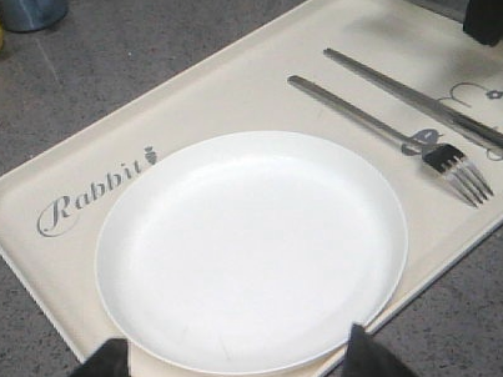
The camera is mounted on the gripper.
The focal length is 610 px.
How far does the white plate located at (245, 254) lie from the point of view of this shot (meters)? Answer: Approximately 0.373 meters.
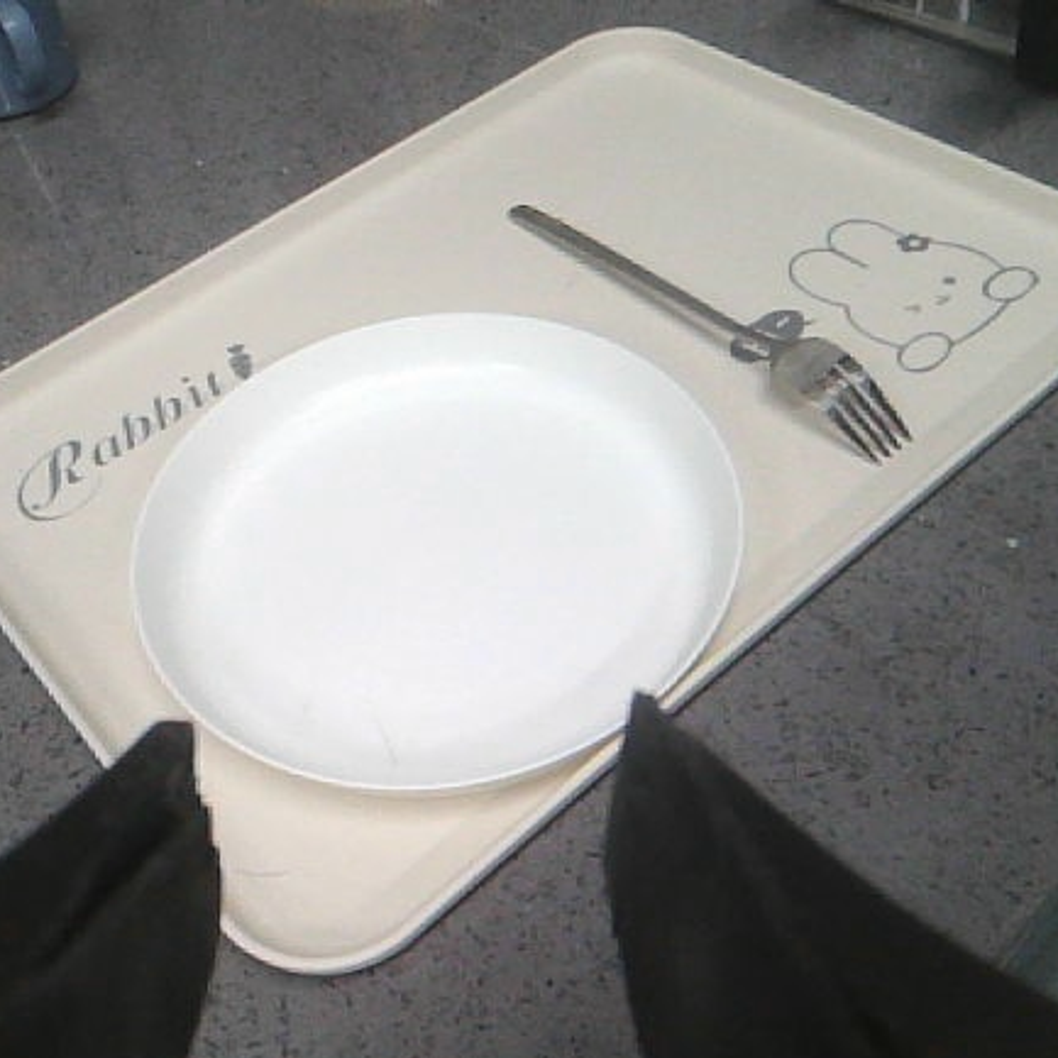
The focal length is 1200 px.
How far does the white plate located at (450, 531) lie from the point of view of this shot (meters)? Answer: Approximately 0.378 meters.
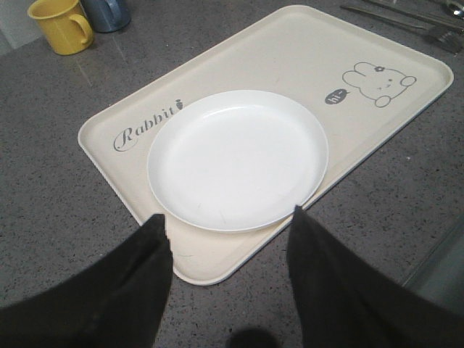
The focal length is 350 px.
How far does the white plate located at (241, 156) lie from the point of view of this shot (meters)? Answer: Approximately 0.377 meters.
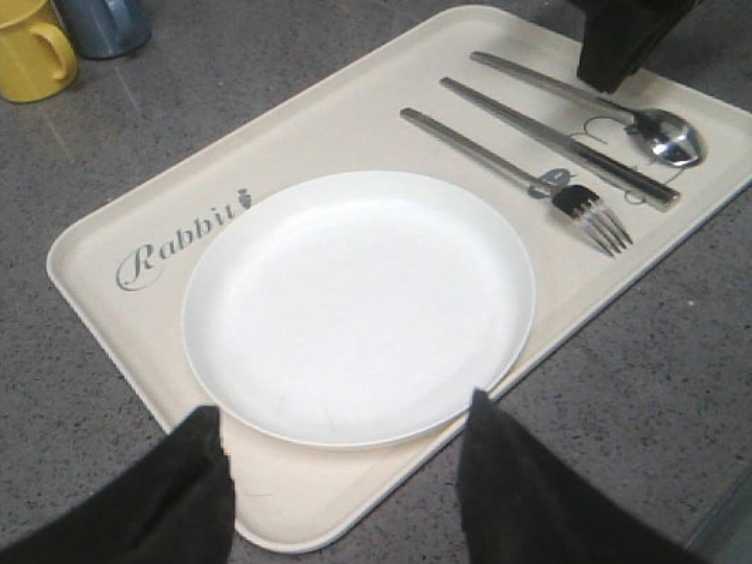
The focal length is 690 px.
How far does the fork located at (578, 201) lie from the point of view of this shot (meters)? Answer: Approximately 0.384 meters.
